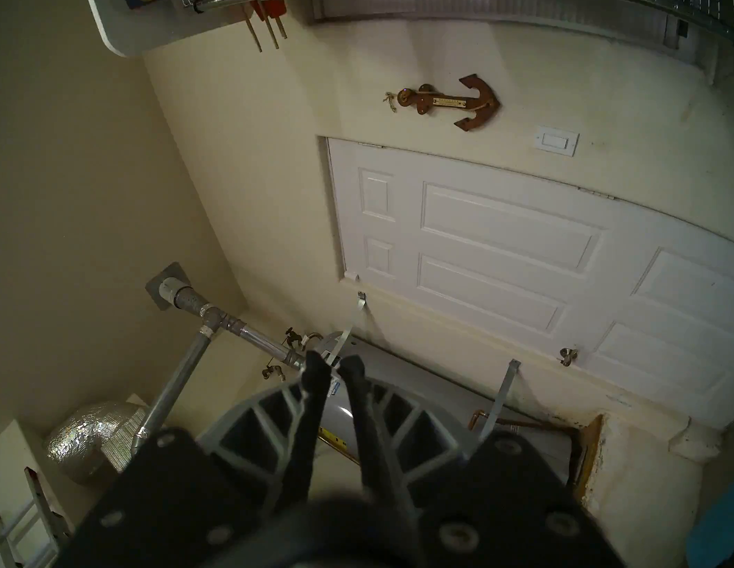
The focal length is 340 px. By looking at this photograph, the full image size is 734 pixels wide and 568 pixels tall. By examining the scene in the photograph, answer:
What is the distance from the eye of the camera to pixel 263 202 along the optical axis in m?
1.828

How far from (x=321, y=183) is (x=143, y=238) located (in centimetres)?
127.9

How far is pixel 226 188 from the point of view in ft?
6.349

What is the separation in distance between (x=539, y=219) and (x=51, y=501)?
240.8cm

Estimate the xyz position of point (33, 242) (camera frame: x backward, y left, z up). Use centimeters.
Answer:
(-135.9, 167.5, 21.3)

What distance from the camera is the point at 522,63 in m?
0.818

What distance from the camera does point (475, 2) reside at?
776 millimetres

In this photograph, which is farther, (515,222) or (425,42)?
(515,222)

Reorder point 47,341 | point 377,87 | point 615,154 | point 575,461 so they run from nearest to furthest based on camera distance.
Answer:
point 615,154
point 377,87
point 575,461
point 47,341

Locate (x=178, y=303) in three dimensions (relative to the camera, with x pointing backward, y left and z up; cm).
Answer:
(-209.0, 123.8, -12.8)

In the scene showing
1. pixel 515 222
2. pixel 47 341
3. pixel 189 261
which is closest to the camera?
pixel 515 222

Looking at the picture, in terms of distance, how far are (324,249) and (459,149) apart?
0.930 m

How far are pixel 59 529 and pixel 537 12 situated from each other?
247.0 centimetres

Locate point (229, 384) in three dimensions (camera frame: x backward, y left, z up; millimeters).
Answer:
(-2418, 1021, -757)

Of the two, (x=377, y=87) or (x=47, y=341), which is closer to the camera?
(x=377, y=87)

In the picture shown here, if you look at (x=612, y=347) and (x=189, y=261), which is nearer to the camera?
(x=612, y=347)

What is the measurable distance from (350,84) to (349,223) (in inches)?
25.37

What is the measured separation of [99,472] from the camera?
1707 mm

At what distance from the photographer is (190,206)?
7.056 ft

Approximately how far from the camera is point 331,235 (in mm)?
1697

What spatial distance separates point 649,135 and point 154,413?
2.247 m

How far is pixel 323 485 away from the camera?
1973mm

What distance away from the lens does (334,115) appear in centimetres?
122.8
